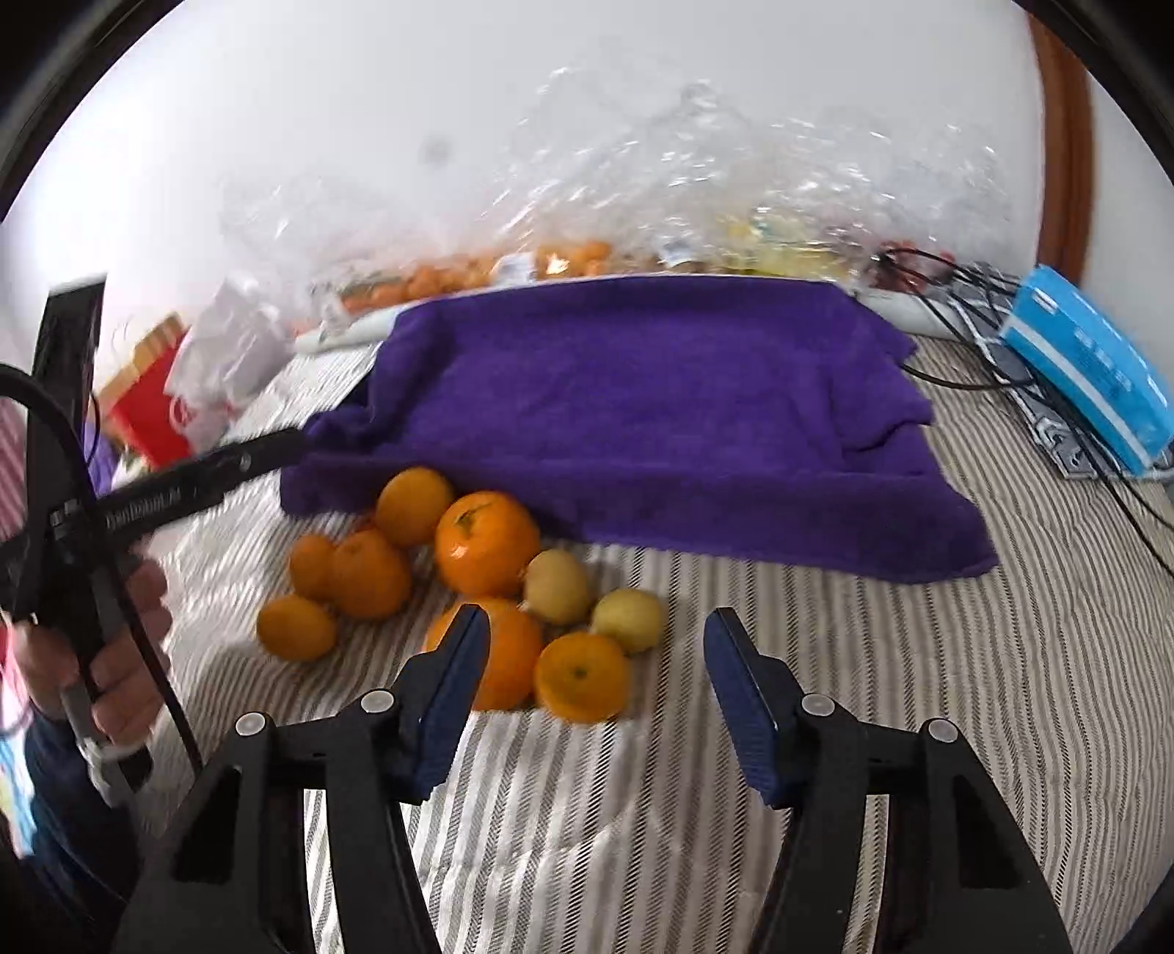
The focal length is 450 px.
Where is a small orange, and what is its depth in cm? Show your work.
Location: (582, 676)
Endpoints: (533, 677), (632, 677)
Span in pixels = 632 - 533 = 99 px
Physical span: about 3.1 cm
Depth = focal length * physical span / span in pixels = 450 * 3.1 / 99 = 14.1 cm
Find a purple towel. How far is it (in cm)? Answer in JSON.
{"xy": [646, 410], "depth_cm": 24.9}
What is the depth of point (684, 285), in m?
0.300
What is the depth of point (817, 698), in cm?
7.3
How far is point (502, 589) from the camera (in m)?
0.170
